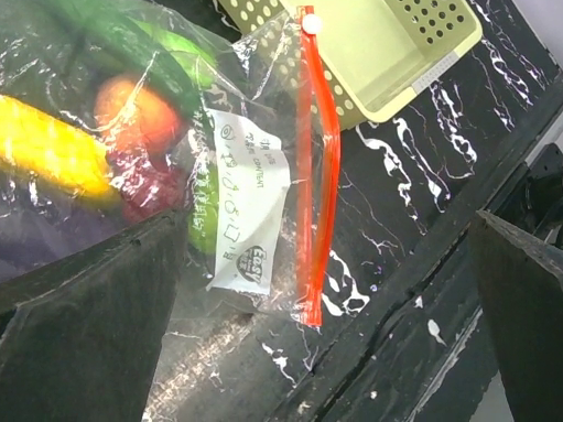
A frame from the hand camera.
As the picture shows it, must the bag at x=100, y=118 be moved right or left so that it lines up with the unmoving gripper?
right
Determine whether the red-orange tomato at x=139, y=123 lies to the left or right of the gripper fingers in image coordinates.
left
